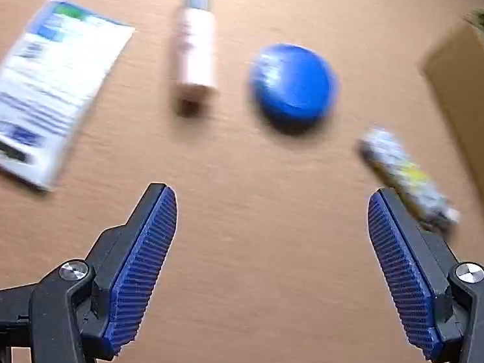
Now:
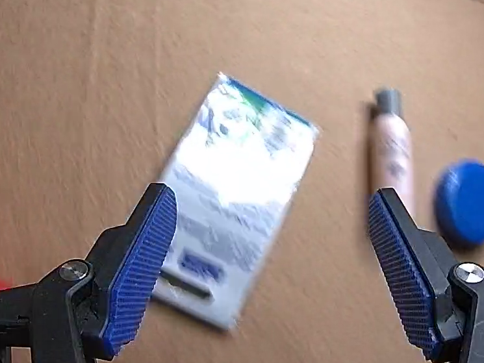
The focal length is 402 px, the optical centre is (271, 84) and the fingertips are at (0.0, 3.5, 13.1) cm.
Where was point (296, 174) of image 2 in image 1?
[108, 63]
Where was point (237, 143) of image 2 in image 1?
[60, 43]
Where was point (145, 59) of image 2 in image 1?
out of view
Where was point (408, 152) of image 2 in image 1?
[207, 36]
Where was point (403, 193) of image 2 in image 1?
[198, 67]
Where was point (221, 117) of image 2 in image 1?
[48, 26]
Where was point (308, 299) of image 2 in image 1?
[125, 167]
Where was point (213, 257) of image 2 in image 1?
[34, 126]
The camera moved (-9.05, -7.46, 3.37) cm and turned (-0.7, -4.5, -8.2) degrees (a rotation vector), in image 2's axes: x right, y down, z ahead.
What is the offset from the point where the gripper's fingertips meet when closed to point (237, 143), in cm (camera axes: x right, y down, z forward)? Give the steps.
Match in image 1: (60, 43)
Lens distortion: too large to triangulate
Depth by eye ≈ 19.7 cm
Right of the camera = (x - centre x) · depth / focal length = (237 - 271) · 19.7 / 402 = -1.7 cm
Down from the camera = (y - centre y) · depth / focal length = (143 - 84) · 19.7 / 402 = 2.9 cm
From the fingertips = (right, down, depth) - fingertips = (-1.7, 2.9, 19.7) - (0.0, 3.5, 13.1) = (-1.7, -0.6, 6.6) cm
Between the fingers? no
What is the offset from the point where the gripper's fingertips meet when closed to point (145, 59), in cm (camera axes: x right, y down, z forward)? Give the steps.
Match in image 1: out of view, so can't triangulate
Depth by eye ≈ 20.8 cm
Right of the camera ≈ -6.8 cm
Down from the camera ≈ -1.4 cm
From the fingertips = (right, down, depth) - fingertips = (-6.8, -1.4, 20.8) - (0.0, 3.5, 13.1) = (-6.8, -4.9, 7.7) cm
Between the fingers? no
